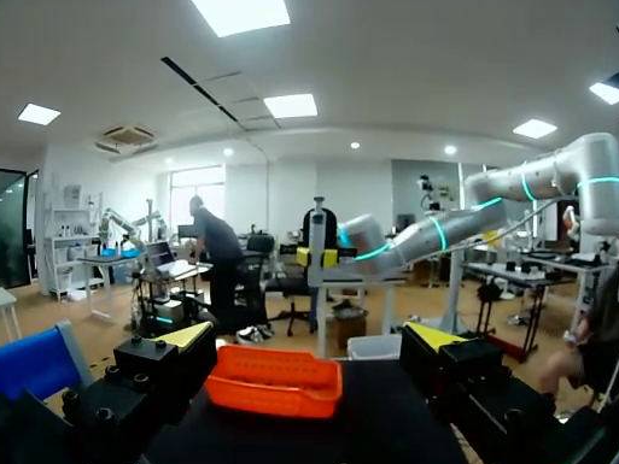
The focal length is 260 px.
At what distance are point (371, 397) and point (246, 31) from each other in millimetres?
2290

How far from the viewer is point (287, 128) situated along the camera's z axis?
12.134ft

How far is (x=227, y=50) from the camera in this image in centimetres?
170.8

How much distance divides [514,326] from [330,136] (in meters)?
3.780

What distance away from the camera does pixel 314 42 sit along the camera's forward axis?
67.84 inches

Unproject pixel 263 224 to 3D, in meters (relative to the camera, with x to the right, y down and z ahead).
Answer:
(-0.964, -0.151, 5.350)

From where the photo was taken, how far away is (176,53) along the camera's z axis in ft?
5.236

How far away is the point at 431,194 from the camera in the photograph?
2112 mm

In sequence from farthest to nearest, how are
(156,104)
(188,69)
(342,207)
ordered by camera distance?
(342,207) > (156,104) > (188,69)

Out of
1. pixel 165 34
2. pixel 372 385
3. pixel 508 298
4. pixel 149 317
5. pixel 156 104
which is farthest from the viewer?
pixel 508 298

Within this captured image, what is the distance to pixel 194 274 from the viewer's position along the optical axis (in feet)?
6.522

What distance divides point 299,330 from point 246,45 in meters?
2.799

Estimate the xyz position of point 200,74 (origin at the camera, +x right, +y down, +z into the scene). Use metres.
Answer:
(-1.070, -1.570, 2.021)

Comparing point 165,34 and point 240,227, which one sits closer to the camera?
point 165,34

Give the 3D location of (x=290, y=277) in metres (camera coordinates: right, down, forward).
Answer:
(-0.211, 0.506, 2.789)

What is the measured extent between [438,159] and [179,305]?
213.91 inches

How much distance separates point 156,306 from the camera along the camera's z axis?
2.246 meters

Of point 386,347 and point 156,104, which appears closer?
point 386,347

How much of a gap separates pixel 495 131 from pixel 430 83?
1951mm

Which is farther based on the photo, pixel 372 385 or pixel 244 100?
pixel 244 100

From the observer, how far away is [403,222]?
5139mm

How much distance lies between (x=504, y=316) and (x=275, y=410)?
339.1cm

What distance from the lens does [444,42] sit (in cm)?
149.3
